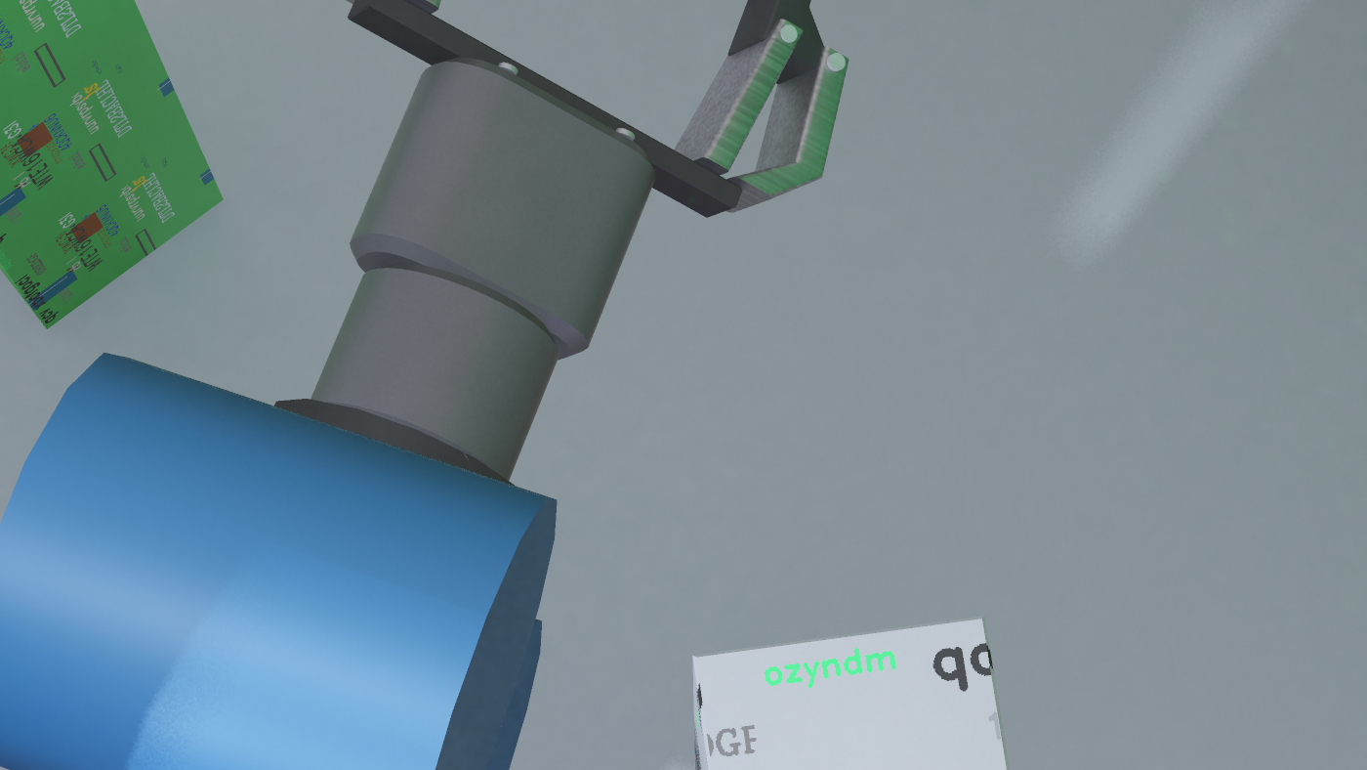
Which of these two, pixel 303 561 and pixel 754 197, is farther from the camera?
pixel 754 197

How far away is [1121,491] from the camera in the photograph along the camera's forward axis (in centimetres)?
100.4

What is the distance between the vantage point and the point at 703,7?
104.7 cm

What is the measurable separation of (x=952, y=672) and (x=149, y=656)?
0.237 m

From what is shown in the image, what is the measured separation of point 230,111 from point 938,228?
0.227 meters

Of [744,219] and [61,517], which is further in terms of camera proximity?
[744,219]

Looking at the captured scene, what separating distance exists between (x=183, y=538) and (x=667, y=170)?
227mm

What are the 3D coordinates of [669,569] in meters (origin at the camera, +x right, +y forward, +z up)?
(-0.004, 0.998, -0.056)

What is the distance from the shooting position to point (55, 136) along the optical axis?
2.974 ft

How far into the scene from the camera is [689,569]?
0.998 meters

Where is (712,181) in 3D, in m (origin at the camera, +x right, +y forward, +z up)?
(0.007, 0.818, 0.051)

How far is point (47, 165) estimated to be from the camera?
0.919m

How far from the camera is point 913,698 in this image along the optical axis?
0.786 metres

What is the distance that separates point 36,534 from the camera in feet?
2.042

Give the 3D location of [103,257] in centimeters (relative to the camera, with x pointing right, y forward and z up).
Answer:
(-17.8, 100.2, 3.9)

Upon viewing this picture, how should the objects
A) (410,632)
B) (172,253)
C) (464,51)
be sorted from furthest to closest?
1. (172,253)
2. (464,51)
3. (410,632)

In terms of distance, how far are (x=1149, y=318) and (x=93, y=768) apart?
47.3 centimetres

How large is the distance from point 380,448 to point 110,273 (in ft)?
1.277

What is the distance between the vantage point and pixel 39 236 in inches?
37.64

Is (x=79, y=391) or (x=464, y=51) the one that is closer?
(x=79, y=391)

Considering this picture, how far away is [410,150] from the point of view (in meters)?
0.781

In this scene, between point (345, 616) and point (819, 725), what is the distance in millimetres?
197

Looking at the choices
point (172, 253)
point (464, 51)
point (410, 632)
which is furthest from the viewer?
point (172, 253)
